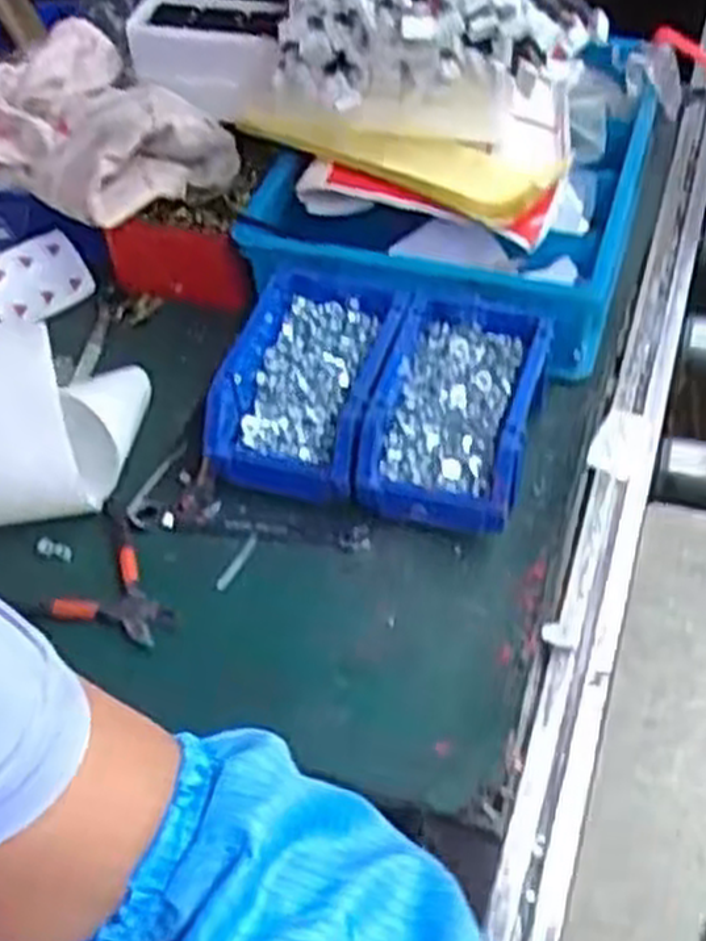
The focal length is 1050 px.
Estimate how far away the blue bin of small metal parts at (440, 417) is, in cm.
71.8
